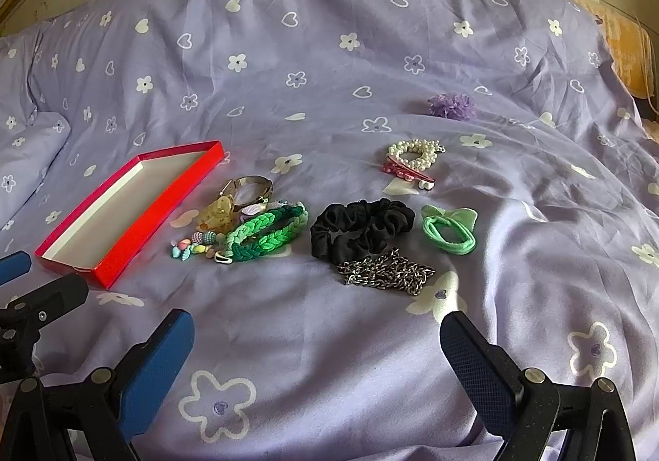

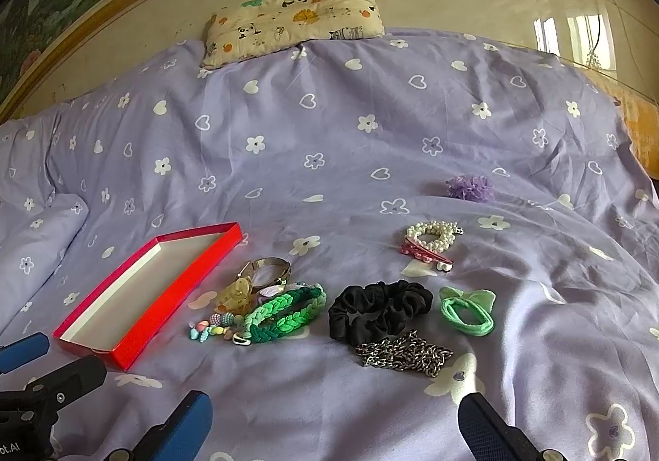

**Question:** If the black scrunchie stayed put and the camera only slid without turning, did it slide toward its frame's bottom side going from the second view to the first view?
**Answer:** yes

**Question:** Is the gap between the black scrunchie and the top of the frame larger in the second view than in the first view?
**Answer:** yes

